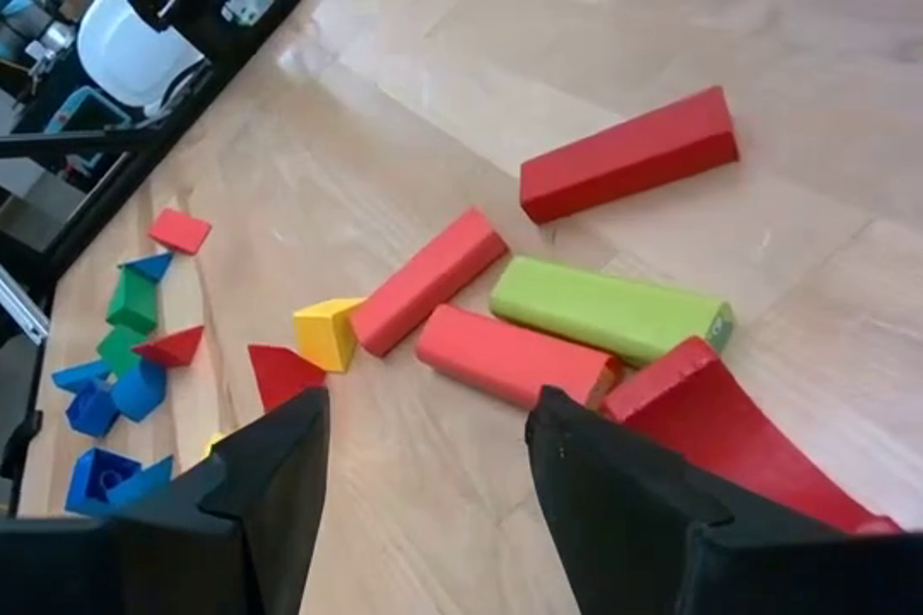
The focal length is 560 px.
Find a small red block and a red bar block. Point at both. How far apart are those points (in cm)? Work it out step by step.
Small red block: pixel (494, 356), depth ≈ 19.7 cm
Red bar block: pixel (674, 142), depth ≈ 19.2 cm
Difference in the image plane ≈ 9.7 cm
Depth difference = 19.7 - 19.2 = 0.5 cm
Distance = sqrt(difference in the image plane^2 + depth difference^2) = sqrt(9.7^2 + 0.5^2) = 9.7 cm
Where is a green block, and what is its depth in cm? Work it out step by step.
Position in the image: (631, 316)
Opposite edges: (493, 292), (726, 341)
Size in the image = sqrt((726 - 493)^2 + (341 - 292)^2) = 238 px
Physical size ≈ 7.8 cm
Distance = focal length * physical size / size in the image = 560 * 7.8 / 238 = 18.4 cm
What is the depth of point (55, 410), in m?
0.49
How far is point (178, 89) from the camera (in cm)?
76.6
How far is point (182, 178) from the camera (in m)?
0.59
